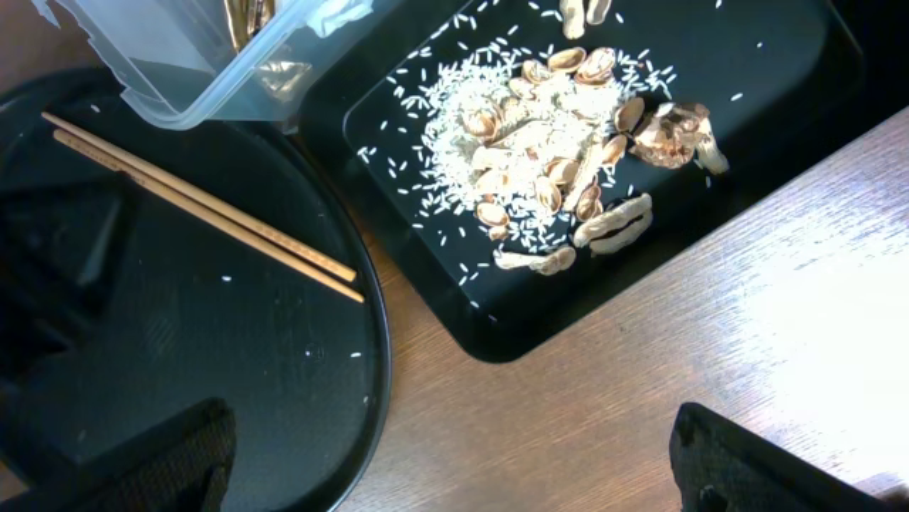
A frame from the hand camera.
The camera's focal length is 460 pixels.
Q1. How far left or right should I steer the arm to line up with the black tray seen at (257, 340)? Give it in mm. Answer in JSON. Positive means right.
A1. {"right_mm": -139}

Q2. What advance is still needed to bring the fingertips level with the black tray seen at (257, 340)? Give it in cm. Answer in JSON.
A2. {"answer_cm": 20.1}

